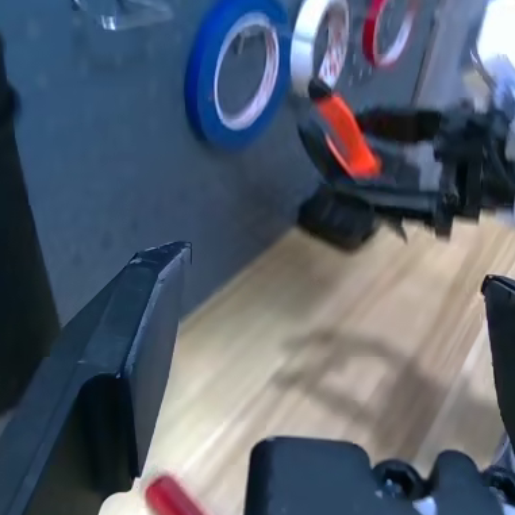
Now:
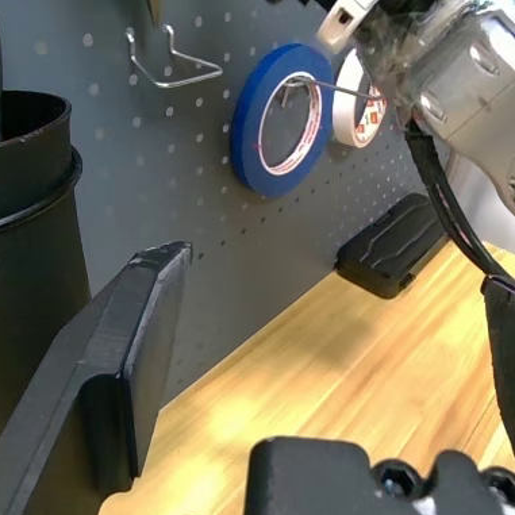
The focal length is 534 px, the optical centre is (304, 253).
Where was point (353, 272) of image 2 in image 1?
[314, 229]
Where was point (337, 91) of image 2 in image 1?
[294, 40]
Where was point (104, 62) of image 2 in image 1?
[43, 0]
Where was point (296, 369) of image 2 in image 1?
[258, 327]
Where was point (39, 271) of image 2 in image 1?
out of view
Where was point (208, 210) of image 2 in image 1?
[164, 164]
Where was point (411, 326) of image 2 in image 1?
[373, 281]
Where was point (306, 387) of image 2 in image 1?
[270, 343]
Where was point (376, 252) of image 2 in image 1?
[337, 208]
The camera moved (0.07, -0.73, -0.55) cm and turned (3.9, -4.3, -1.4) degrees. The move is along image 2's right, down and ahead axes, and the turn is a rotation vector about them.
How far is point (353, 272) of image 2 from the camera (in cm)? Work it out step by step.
Same point in image 1: (314, 229)
Lens distortion: small
With the camera's turn undone = (314, 229) rotated by (-3.9, 4.3, 1.4) degrees = (354, 266)
Shift in y = 266 - 272 = -6 px, too small to triangulate
Estimated depth: about 61.3 cm
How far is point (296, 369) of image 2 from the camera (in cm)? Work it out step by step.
Same point in image 1: (258, 327)
Lens distortion: small
With the camera's turn undone = (258, 327) rotated by (-3.9, 4.3, 1.4) degrees = (296, 363)
Shift in y = 363 - 369 = -6 px, too small to triangulate
Estimated depth: about 50.6 cm
